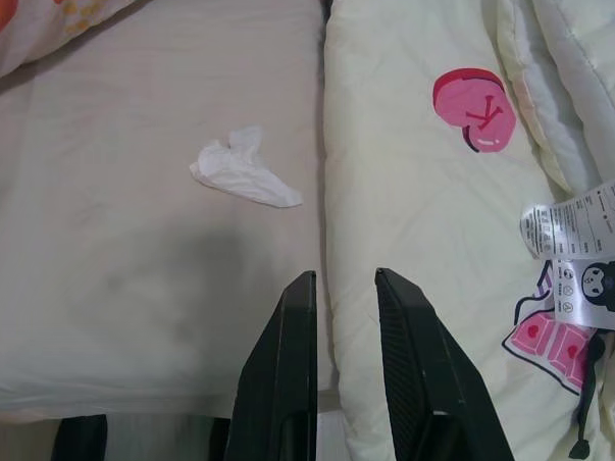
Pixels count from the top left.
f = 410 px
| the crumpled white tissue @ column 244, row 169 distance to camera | 33.2 centimeters |
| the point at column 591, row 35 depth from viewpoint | 28.9 centimeters |
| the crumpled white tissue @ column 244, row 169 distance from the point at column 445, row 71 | 18.0 centimeters |
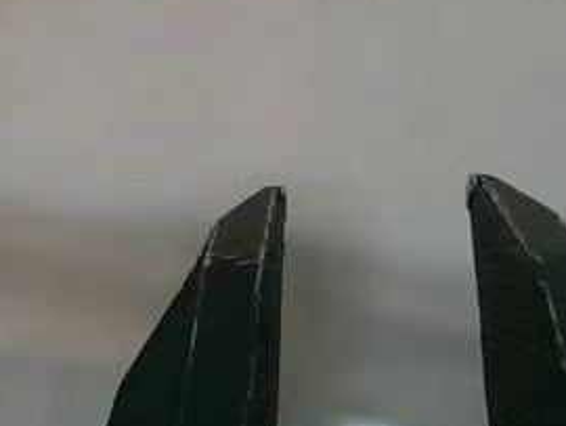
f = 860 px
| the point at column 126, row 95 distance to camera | 38.1 centimeters |
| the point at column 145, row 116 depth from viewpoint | 37.8 centimeters |
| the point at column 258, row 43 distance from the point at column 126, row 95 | 6.4 centimeters |
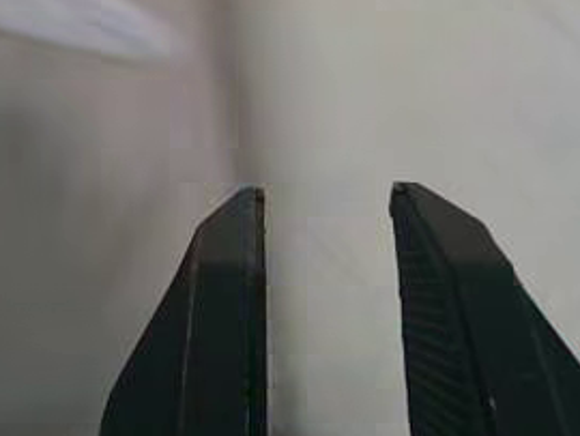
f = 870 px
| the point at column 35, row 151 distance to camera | 32.4 centimeters |
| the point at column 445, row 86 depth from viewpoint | 31.3 centimeters |
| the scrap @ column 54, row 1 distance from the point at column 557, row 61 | 19.1 centimeters |
